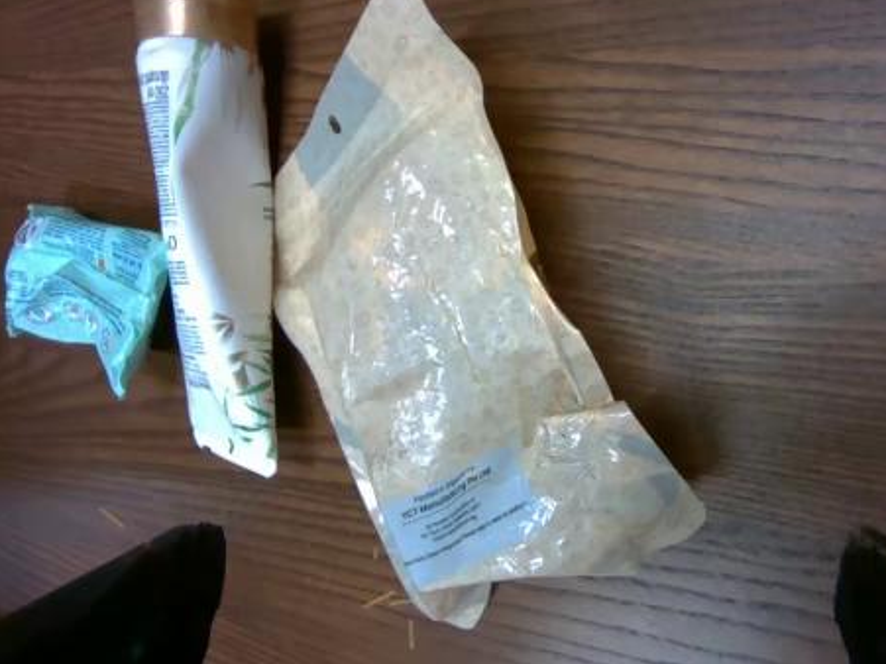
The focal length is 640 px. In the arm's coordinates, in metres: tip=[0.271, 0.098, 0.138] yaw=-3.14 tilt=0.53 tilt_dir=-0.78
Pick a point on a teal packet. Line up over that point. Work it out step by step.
Teal packet: at (87, 268)
Spot straight below the gripper: (683, 398)
Error right in the picture ~ -0.297 m
Error up in the picture ~ 0.049 m
Picture right, in the arm's axes = (cos(yaw), sin(yaw)) = (cos(-3.14), sin(-3.14)) = (-1.000, -0.002)
Picture up, in the arm's axes = (-sin(yaw), cos(yaw)) = (0.002, -1.000)
Move = error right * picture right + error up * picture up = -0.297 * (-1.000, -0.002) + 0.049 * (0.002, -1.000) = (0.297, -0.048) m
New position = tip + move = (0.271, 0.098) + (0.297, -0.048) = (0.568, 0.050) m
Length of the move = sqrt(0.297**2 + (-0.048)**2) = 0.301 m
Lined up before the move (within 0.02 m)? 0.301 >= 0.02, so no
